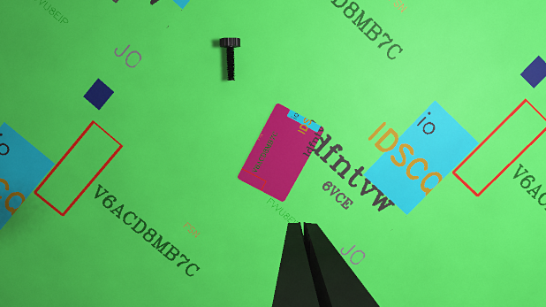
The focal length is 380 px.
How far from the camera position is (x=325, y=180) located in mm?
382

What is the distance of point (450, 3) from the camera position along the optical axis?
0.354 metres

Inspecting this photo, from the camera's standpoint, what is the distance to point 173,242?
0.394 m

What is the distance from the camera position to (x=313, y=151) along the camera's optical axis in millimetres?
378

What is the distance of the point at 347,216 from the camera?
388 millimetres

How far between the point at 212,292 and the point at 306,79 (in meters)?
0.242

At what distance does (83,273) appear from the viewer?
0.401 m

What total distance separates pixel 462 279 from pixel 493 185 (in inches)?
4.09

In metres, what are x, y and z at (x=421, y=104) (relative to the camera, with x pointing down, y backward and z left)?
(-0.048, -0.369, -0.145)

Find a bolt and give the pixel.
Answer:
(230, 53)

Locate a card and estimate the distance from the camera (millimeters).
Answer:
(280, 152), 377 millimeters

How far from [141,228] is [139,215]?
1.4 centimetres

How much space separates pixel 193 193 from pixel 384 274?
0.710ft

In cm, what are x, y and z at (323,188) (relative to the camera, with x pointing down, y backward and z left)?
(3.5, -38.4, -5.1)

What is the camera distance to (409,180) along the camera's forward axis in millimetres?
382

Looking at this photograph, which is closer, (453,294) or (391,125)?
(391,125)

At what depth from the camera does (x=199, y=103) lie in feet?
1.216

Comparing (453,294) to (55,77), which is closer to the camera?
(55,77)
